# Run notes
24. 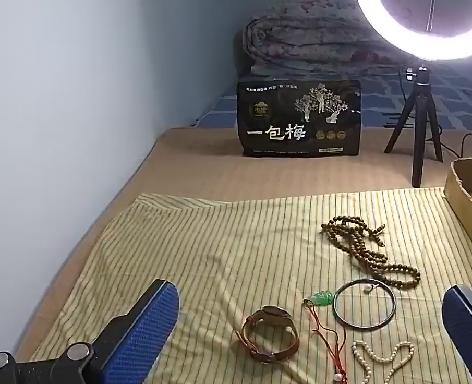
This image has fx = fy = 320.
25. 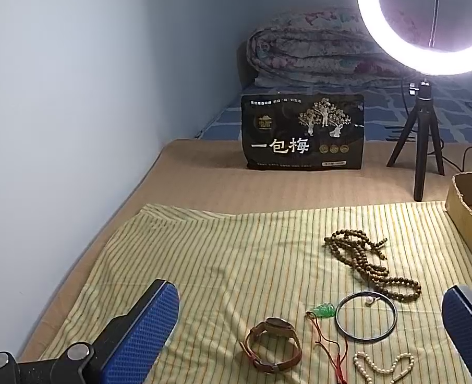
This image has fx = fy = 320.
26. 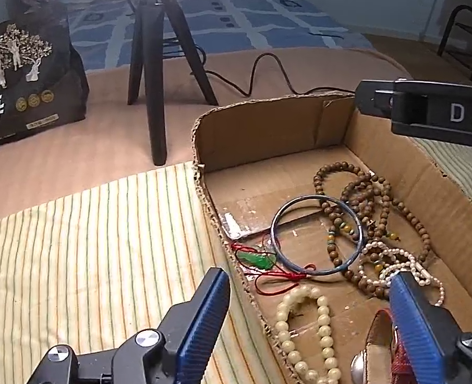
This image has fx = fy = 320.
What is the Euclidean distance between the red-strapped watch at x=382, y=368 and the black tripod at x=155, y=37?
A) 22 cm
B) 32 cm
B
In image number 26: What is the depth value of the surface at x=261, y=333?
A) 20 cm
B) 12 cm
A
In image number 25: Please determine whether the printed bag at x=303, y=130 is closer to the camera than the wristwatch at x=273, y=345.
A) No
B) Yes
A
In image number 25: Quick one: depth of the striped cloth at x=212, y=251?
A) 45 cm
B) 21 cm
A
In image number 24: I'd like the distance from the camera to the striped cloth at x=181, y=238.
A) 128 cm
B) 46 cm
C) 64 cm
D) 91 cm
B
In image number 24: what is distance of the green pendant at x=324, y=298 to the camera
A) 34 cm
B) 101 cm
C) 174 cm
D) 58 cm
A
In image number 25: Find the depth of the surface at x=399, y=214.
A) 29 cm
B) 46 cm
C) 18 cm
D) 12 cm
B
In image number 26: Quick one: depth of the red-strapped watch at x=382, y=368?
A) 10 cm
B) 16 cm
B
